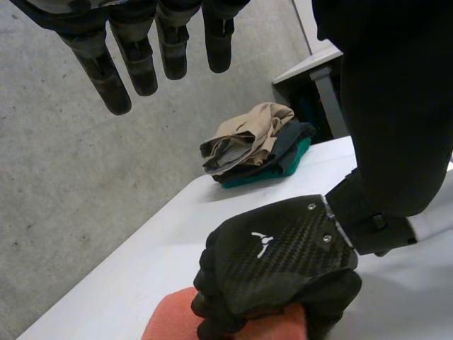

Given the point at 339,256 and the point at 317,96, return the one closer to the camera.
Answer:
The point at 339,256
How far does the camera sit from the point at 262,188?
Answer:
About 63.9 centimetres
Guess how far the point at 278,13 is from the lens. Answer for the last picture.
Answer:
About 207.7 centimetres
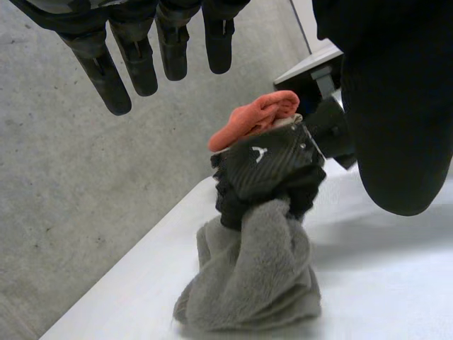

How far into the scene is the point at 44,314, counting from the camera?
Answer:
About 56.4 centimetres
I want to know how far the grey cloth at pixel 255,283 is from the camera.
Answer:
About 25.8 centimetres
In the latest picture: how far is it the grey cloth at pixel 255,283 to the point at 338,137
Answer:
About 16.3 centimetres
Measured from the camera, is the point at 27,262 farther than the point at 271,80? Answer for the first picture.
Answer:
No
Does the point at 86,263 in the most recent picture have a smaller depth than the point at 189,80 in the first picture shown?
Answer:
Yes
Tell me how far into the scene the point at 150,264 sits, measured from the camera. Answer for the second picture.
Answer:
About 59.7 centimetres
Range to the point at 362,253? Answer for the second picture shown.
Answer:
About 34.5 centimetres
